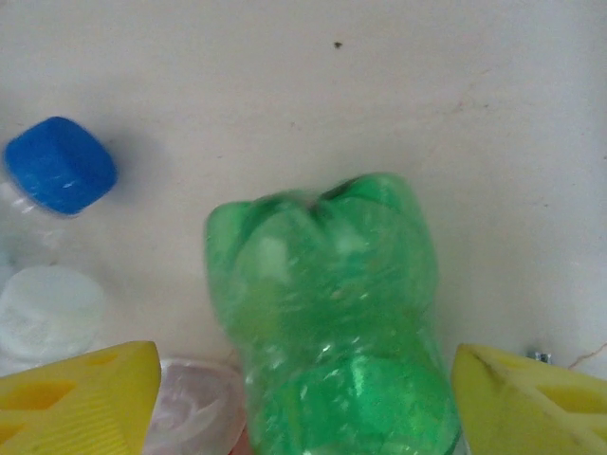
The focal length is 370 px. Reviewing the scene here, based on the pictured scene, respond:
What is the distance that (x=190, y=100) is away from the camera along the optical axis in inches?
5.28

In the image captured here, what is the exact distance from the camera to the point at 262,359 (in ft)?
0.29

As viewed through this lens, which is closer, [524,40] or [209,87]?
[524,40]

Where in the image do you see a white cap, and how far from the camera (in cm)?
[47,308], 11.8 cm

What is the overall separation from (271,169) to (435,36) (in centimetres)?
6.8

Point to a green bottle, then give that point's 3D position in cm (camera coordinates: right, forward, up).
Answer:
(332,313), at (0.7, 8.3, -1.9)

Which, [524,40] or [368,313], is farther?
[524,40]

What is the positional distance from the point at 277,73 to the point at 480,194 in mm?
79

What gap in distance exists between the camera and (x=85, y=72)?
0.14 meters

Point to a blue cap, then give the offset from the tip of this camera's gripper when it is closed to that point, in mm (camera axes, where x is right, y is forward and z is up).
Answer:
(62,162), offset (-78, 24, 54)

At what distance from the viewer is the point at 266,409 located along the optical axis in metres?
0.09

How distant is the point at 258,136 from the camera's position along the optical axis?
13.2 cm

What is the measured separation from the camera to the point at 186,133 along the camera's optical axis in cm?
13.6

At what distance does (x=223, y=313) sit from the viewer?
9.4 cm

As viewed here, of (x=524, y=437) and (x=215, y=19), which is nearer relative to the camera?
(x=524, y=437)

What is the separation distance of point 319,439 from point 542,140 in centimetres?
10.8

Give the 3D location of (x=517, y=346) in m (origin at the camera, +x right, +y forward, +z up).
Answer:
(0.074, 0.127, -0.041)

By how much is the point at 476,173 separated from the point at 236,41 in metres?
0.09

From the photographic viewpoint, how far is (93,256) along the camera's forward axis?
0.15 metres

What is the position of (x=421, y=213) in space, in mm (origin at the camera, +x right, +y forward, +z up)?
(40, 124, 5)
